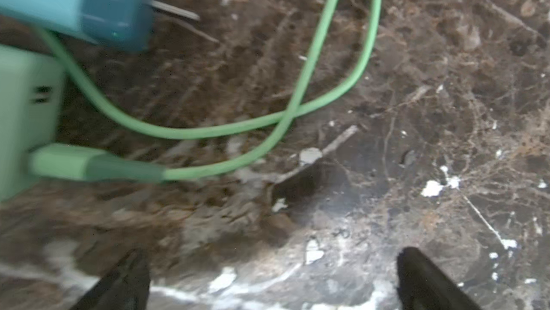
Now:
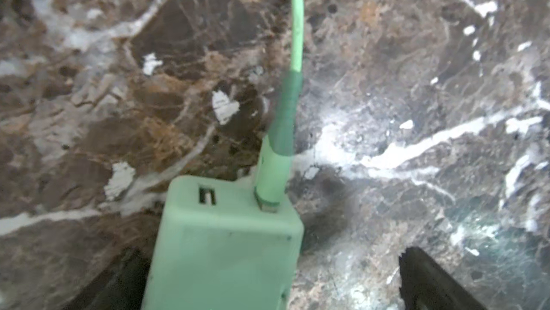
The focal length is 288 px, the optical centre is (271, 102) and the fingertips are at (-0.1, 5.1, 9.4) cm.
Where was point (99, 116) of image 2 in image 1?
[231, 229]
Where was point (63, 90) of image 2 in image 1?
[218, 203]
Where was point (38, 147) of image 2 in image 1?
[183, 237]
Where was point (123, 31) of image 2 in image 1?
[272, 177]
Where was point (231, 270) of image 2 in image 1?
out of view
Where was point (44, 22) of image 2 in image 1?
[229, 156]
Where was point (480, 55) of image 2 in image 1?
[497, 277]
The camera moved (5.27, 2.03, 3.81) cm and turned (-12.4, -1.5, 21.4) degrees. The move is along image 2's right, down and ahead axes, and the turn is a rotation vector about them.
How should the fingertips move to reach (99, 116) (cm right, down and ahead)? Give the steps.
In image 1: (231, 229)
Lens distortion: small
With the camera's turn undone = (231, 229) rotated by (12.4, 1.5, -21.4) degrees = (276, 165)
Parallax in x = 276 - 99 = 177 px
Pixels from centre = 276 - 271 = 5 px
Depth = (focal length × move right - pixels from centre × move ahead) / parallax = (288 × 5.27 - 5 × 3.81) / 177 = (1517.76 - 19.05) / 177 = 1498.71 / 177 = 8.5 cm
Right of the camera = (x - centre x) × depth / focal length = (99 - 271) × 8.5 / 288 = -5.1 cm
Down from the camera = (y - centre y) × depth / focal length = (116 - 102) × 8.5 / 288 = 0.4 cm
From the fingertips = (right, down, depth) - fingertips = (-5.1, 0.4, 8.5) - (-0.1, 5.1, 9.4) = (-5.0, -4.7, -0.9) cm
Between the fingers? no
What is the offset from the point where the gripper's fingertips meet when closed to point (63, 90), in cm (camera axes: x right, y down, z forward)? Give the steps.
In image 1: (218, 203)
Lens distortion: small
With the camera's turn undone = (218, 203) rotated by (12.4, 1.5, -21.4) degrees = (255, 148)
Parallax in x = 255 - 63 = 192 px
Pixels from centre = 255 - 271 = -16 px
Depth = (focal length × move right - pixels from centre × move ahead) / parallax = (288 × 5.27 - (-16) × 3.81) / 192 = (1517.76 - (-60.96)) / 192 = 1578.72 / 192 = 8.2 cm
Right of the camera = (x - centre x) × depth / focal length = (63 - 271) × 8.2 / 288 = -5.9 cm
Down from the camera = (y - centre y) × depth / focal length = (90 - 102) × 8.2 / 288 = -0.3 cm
From the fingertips = (right, down, depth) - fingertips = (-5.9, -0.3, 8.2) - (-0.1, 5.1, 9.4) = (-5.8, -5.4, -1.2) cm
Between the fingers? no
